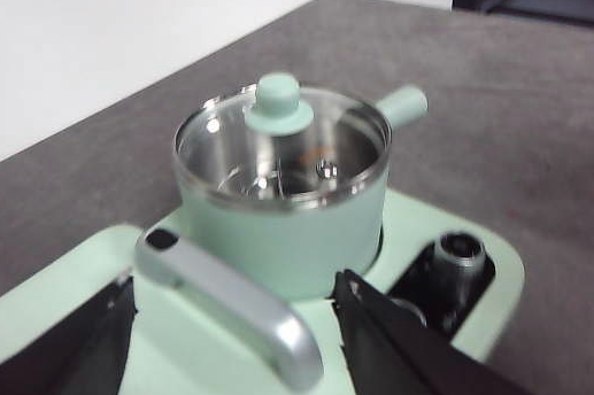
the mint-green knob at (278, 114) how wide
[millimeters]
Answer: 43 millimeters
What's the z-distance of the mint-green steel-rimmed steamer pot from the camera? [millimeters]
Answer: 324 millimeters
